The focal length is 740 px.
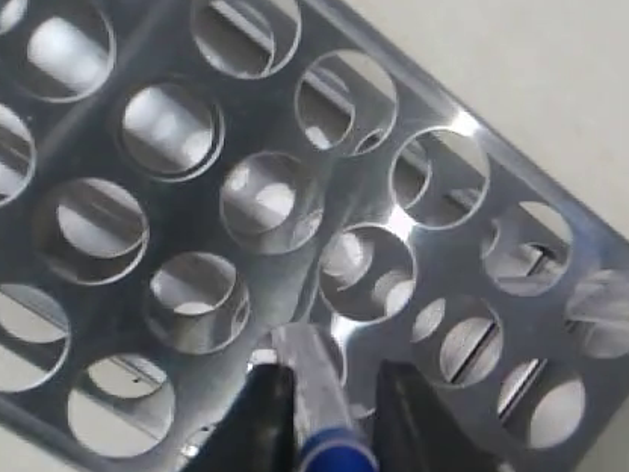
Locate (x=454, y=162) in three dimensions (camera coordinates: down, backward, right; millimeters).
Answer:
(-16, -164, 31)

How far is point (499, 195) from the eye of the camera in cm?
16.2

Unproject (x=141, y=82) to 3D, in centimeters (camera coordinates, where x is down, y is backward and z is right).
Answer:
(-3.0, -14.5, -3.3)

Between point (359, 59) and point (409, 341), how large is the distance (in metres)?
0.062

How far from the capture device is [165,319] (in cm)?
15.8

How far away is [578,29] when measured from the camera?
24.9 centimetres

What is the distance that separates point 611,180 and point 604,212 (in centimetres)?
1.1

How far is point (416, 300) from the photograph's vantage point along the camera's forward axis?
16.3cm

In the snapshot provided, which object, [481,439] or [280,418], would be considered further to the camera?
[481,439]

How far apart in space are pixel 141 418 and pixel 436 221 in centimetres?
7.8

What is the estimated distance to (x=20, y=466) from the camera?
0.237m

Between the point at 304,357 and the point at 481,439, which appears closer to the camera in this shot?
the point at 304,357

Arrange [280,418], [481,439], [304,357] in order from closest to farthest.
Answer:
[280,418] → [304,357] → [481,439]

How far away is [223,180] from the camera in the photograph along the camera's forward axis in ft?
0.497

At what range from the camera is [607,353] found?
0.171m

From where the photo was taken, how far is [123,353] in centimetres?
15.4

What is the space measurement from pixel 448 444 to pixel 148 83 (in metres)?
0.091

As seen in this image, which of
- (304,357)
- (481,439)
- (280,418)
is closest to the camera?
(280,418)

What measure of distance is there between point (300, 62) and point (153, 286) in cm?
5.5

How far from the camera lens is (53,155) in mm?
144

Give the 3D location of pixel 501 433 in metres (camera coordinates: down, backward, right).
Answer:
(0.045, -0.169, 0.042)

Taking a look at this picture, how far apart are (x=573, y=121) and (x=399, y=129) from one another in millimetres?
122

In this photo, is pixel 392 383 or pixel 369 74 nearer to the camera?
pixel 392 383
